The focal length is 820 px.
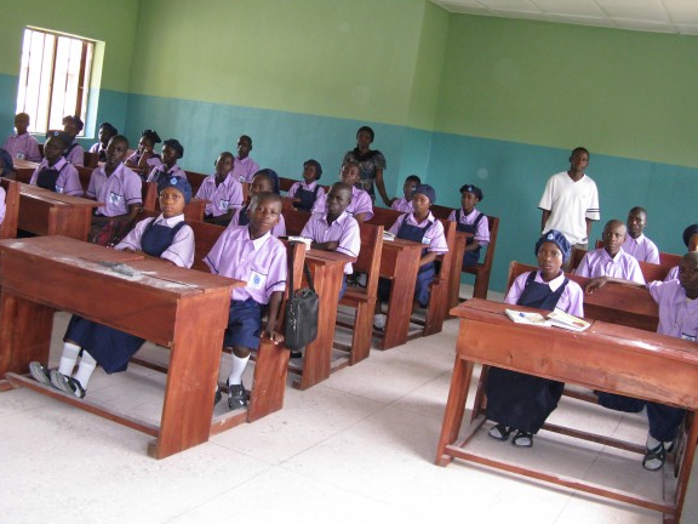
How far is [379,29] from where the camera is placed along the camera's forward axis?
9103 mm

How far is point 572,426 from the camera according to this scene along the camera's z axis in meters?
4.87

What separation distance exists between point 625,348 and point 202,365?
186 cm

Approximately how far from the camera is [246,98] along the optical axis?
10.2m

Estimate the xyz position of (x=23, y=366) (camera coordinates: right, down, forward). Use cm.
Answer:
(-166, 53, 417)

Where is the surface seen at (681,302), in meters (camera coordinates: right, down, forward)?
(1.84, 0.22, 4.53)

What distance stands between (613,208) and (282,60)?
422cm

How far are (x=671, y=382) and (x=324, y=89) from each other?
6751 millimetres

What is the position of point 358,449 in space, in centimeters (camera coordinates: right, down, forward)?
(4, 92, 403)

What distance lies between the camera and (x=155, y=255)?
14.5 feet

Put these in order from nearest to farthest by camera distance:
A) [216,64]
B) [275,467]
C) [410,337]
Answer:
[275,467] < [410,337] < [216,64]

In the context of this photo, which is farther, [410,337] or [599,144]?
[599,144]

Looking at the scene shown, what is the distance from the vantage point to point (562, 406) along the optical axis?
5.25m

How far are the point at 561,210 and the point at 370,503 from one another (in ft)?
15.7

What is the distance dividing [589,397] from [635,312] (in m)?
0.60

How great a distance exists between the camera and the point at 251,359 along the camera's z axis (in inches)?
203

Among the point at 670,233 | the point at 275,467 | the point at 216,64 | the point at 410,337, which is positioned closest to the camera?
the point at 275,467

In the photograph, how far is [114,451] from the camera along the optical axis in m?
3.55

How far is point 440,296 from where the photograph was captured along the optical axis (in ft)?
22.0

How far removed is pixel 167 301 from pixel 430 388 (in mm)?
2278

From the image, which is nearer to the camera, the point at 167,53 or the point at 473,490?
the point at 473,490

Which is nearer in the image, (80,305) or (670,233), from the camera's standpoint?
(80,305)

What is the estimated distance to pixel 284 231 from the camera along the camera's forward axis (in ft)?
19.0
